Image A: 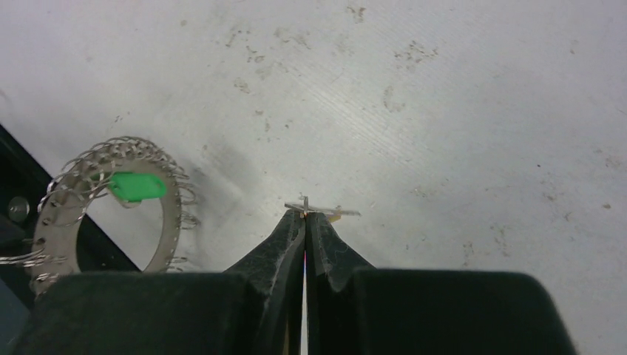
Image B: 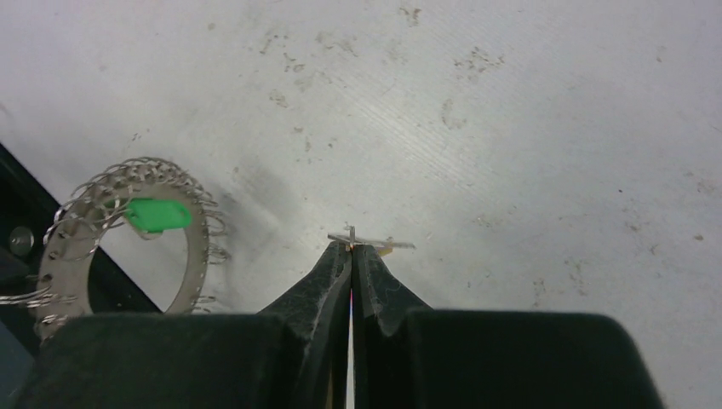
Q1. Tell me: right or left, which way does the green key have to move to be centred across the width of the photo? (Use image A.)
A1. right

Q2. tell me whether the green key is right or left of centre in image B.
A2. left

